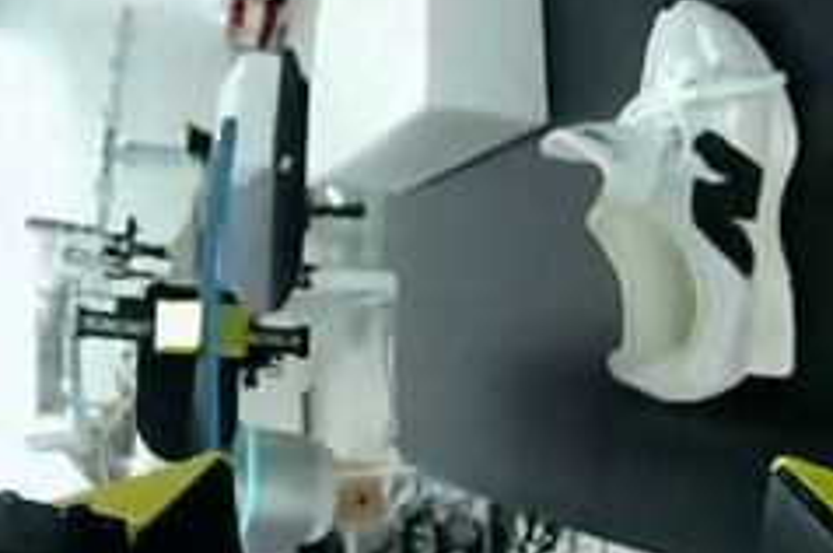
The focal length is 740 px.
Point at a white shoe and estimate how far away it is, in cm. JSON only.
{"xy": [698, 155], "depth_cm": 47.7}
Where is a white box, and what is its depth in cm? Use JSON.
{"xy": [425, 29], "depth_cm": 69.3}
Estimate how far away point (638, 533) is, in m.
0.59
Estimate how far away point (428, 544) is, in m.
2.22
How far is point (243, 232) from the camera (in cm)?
205.6
